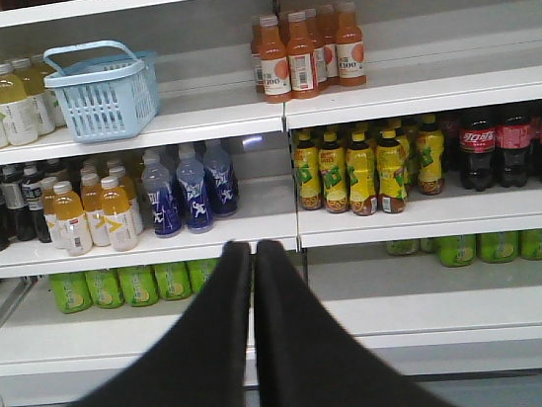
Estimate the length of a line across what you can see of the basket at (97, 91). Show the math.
Real size ≈ 20.0 cm
Opposite edges: (57, 96), (156, 84)
Size in pixels = √((156 - 57)² + (96 - 84)²) = 100 px
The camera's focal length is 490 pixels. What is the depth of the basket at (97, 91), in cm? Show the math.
Distance from the camera = focal length · real size / size in pixels = 490 · 20.0 / 100 = 98.0 cm
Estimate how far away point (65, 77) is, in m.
0.919
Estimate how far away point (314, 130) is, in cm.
122.3
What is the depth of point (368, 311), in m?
1.244
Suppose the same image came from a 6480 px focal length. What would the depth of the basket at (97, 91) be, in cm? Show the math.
Distance from the camera = focal length · real size / size in pixels = 6480 · 20.0 / 100 = 1296.0 cm
